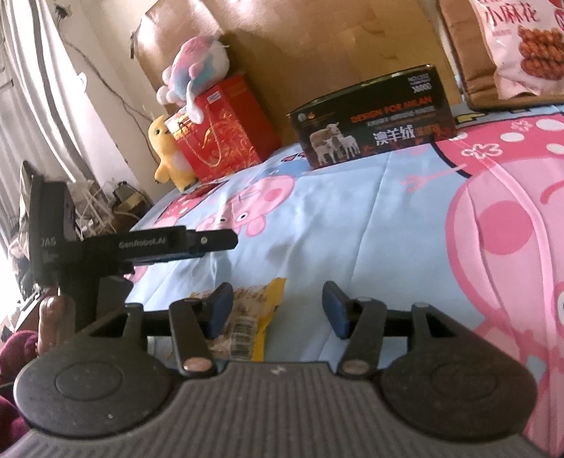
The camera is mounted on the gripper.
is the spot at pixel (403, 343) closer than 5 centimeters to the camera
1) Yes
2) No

2) No

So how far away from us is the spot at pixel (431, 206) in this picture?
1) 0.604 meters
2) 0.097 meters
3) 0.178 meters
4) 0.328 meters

3) 0.178 meters

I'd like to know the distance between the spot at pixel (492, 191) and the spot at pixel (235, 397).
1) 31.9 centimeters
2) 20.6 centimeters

2) 20.6 centimeters

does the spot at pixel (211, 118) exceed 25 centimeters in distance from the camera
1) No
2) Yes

2) Yes

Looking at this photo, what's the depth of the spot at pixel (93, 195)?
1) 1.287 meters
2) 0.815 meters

2) 0.815 meters

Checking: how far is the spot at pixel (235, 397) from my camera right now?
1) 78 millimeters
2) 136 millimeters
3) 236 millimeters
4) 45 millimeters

4) 45 millimeters

